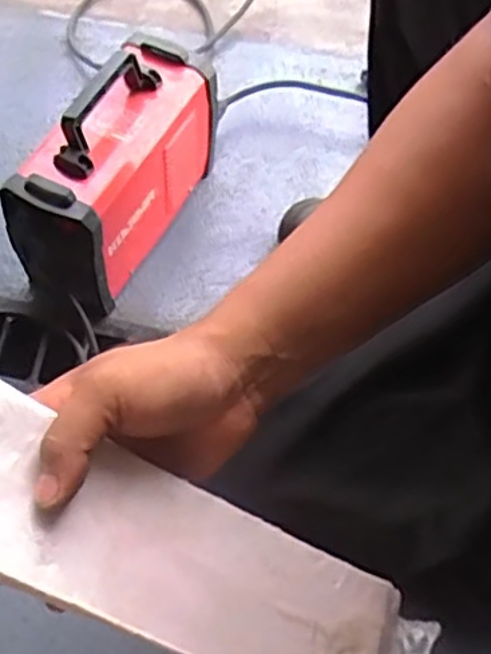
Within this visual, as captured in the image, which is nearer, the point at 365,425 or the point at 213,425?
the point at 213,425

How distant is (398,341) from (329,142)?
2.125ft

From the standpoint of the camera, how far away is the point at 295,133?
1.083 metres

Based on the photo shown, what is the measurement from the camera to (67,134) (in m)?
0.774

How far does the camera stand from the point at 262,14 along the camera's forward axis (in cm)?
119.1

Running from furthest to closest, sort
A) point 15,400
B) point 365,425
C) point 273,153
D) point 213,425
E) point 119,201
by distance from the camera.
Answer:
point 273,153
point 119,201
point 365,425
point 213,425
point 15,400

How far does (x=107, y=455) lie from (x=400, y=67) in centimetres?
45.0

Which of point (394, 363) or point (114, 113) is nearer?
point (394, 363)

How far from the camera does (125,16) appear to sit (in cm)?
115.9

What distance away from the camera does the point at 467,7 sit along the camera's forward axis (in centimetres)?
58.1

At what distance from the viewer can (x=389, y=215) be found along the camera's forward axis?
0.397 metres

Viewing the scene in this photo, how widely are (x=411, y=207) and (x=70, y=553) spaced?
0.783ft

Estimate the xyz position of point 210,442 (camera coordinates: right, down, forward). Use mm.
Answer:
(-18, 58, 383)

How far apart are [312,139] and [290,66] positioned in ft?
0.478

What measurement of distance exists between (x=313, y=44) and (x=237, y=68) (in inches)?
5.29

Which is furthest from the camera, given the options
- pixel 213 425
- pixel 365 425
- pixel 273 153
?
pixel 273 153

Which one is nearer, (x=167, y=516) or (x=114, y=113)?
(x=167, y=516)

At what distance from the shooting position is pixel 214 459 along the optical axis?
15.36 inches

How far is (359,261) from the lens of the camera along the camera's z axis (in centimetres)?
39.5

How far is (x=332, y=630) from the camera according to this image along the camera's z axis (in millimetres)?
396

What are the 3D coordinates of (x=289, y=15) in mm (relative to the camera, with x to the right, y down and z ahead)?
(64, -480, 1201)

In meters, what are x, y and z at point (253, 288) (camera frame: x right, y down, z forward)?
(0.003, -0.020, 0.388)
